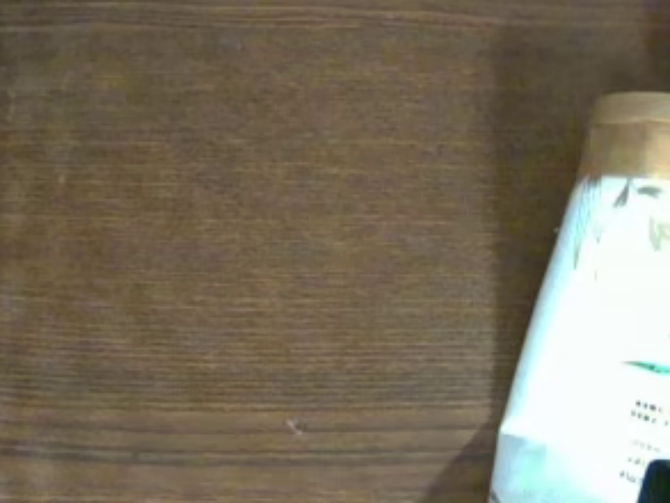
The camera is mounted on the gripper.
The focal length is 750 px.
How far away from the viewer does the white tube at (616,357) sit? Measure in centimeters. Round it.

24 cm

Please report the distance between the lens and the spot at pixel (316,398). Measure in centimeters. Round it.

27 cm

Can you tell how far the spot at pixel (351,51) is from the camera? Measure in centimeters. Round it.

28 cm

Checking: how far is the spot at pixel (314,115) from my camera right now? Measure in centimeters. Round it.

28 cm

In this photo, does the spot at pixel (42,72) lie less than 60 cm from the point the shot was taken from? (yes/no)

yes

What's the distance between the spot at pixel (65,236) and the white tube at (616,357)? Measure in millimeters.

195 mm

